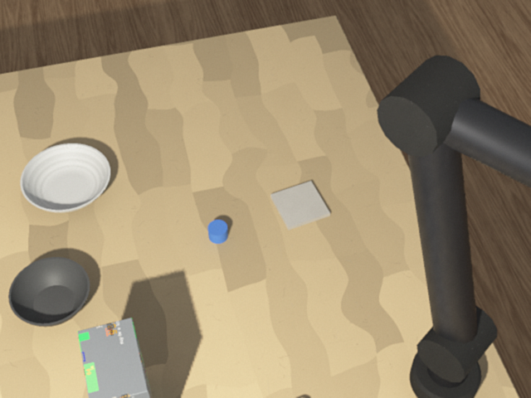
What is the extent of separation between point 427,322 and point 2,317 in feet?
1.970

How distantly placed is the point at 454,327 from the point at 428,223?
0.549 ft

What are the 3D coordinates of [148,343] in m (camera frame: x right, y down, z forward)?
(-0.161, 0.200, 1.150)

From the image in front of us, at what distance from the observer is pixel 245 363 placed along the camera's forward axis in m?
1.130

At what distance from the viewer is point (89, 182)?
4.355ft

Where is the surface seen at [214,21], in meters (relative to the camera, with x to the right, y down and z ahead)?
(-0.160, -0.558, 2.606)

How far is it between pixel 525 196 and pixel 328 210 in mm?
1048

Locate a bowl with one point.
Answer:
(49, 292)

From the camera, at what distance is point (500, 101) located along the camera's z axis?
7.784 ft

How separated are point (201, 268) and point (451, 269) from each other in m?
0.439

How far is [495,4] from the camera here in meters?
2.642

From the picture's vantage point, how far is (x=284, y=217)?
4.183 feet

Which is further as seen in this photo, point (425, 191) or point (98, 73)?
point (98, 73)

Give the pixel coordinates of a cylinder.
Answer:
(217, 231)

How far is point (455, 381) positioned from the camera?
1.011m

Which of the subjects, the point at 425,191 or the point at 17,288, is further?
the point at 17,288

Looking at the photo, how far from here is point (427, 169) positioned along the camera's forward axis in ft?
2.684

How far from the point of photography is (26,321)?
3.712 ft

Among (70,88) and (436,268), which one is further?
(70,88)
